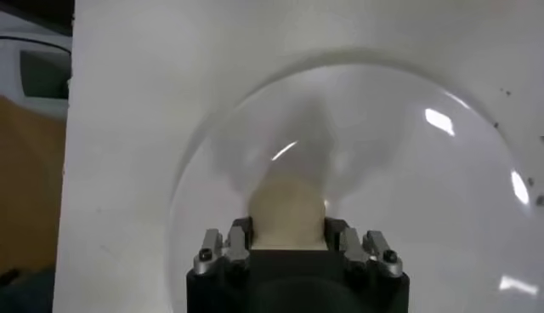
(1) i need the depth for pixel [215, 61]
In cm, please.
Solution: Maybe 25.5 cm.
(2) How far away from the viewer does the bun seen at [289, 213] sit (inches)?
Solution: Somewhere near 8.9 in.
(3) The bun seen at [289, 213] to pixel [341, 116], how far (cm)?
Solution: Somewhere around 9.5 cm.
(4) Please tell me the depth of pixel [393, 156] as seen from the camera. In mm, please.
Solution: Close to 253 mm.
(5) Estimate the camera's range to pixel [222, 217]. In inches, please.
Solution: About 9.8 in.
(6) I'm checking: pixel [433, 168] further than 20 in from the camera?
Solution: no
